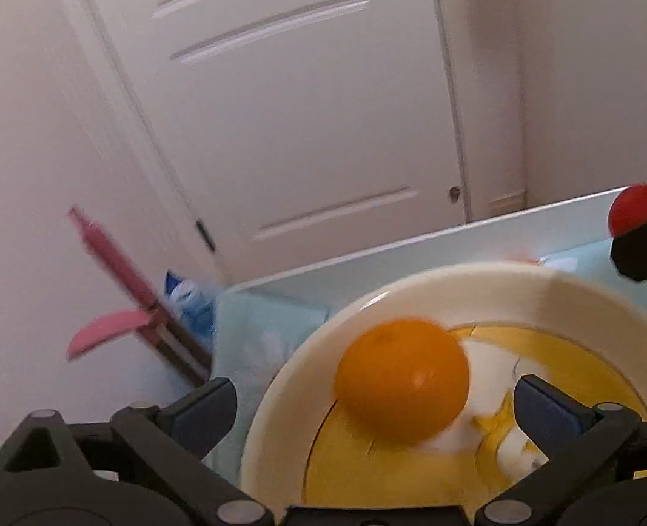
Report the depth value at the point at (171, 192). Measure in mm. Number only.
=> 1193
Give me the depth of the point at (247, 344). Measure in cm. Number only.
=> 22.4
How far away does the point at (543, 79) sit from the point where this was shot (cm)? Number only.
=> 89.9
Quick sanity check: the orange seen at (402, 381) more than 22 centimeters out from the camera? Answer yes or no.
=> no
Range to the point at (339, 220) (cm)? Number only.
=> 131.2
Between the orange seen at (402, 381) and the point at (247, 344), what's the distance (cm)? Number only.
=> 8.8
